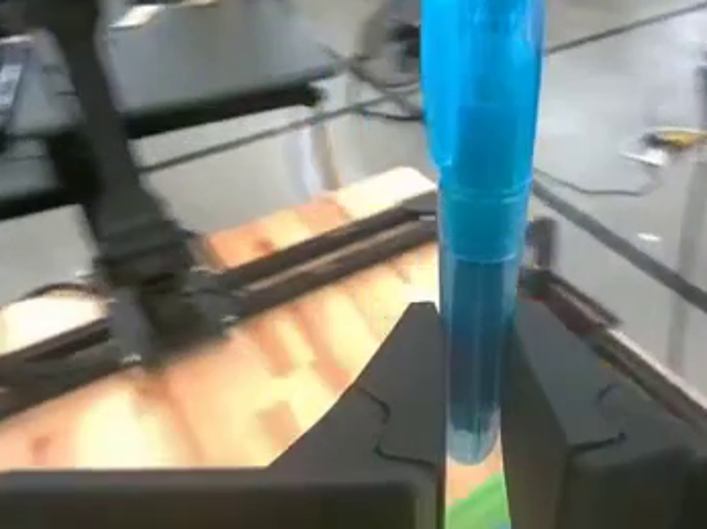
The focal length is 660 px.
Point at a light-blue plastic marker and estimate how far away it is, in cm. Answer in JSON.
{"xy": [479, 152], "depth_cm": 8.2}
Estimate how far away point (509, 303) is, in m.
0.095
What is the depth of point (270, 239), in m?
0.883
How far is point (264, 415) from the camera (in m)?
0.647
